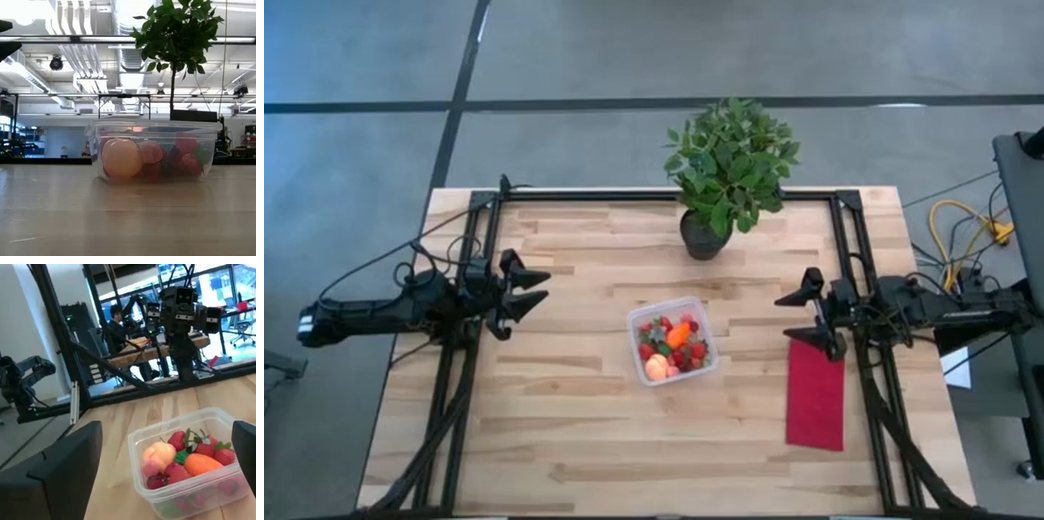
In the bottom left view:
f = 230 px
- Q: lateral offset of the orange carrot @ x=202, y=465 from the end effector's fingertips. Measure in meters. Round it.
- Right: 0.06 m
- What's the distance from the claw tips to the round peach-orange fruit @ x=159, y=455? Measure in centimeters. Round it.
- Roughly 27 cm
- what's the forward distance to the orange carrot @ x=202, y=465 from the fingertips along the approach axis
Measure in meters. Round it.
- Roughly 0.17 m
